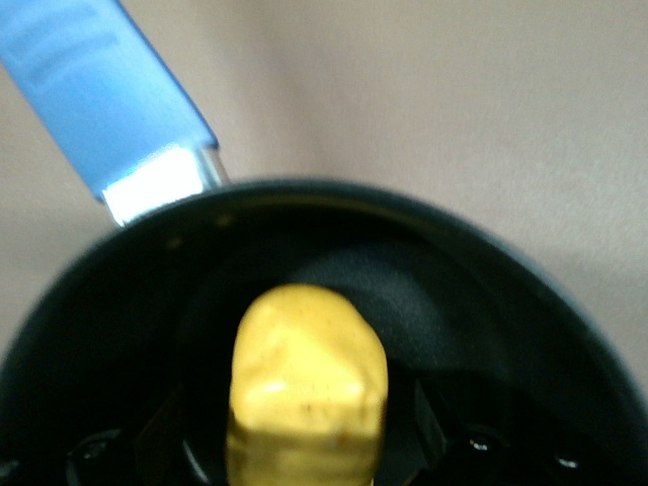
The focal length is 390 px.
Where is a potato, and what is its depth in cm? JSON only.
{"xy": [306, 376], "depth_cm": 12.3}
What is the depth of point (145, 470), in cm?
11.4
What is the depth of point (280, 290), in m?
0.140
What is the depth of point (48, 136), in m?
0.190
